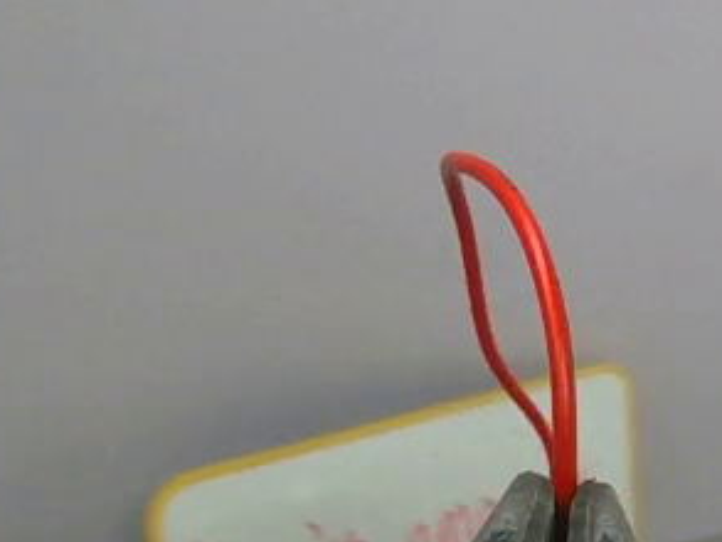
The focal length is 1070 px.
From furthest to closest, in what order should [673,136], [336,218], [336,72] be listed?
1. [673,136]
2. [336,218]
3. [336,72]

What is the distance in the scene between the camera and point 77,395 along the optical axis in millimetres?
607

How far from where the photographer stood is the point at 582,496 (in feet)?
0.41

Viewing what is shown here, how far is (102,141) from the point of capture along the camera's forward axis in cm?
52.3

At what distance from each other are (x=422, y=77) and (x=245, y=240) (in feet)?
0.41

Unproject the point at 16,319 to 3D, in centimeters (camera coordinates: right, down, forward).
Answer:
(-16.1, 2.5, 56.6)

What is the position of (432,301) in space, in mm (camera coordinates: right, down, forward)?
(45, 19, 652)

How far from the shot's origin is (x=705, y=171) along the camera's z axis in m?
0.66

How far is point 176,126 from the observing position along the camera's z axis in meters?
0.53

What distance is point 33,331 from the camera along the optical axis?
1.881ft

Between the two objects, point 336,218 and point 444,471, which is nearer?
point 336,218

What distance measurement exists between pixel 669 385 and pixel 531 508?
27.74 inches

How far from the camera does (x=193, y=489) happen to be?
57.9 centimetres

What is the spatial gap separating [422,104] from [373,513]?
24.1cm

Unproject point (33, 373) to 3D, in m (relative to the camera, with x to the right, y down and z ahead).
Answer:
(-0.161, 0.054, 0.589)

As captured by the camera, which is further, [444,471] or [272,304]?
[444,471]

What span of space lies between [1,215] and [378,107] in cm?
17.8

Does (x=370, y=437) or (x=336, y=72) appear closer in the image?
(x=336, y=72)

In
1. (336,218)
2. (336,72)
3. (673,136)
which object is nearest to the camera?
(336,72)

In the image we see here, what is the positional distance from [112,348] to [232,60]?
173 millimetres

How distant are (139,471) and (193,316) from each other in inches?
4.64

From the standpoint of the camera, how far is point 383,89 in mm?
549

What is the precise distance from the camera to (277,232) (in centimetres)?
58.2
